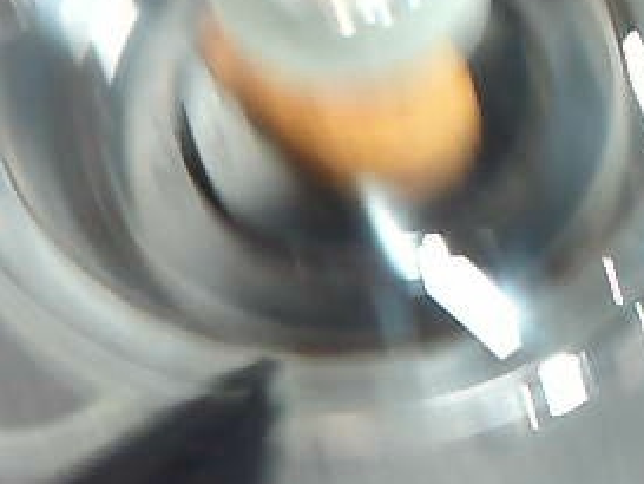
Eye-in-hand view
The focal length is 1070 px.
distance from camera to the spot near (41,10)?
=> 34.1cm
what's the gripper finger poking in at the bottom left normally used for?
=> it's used for grabbing and holding things.
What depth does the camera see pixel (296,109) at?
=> 29.1cm
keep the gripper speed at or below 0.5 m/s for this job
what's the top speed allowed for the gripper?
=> 0.5 m/s
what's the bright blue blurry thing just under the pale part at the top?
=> it isn't blue, the blurry thing there is orange-brown.
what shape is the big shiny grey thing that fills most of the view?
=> round
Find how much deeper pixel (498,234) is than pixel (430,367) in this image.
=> 7.8cm
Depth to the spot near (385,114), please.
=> 29.8cm
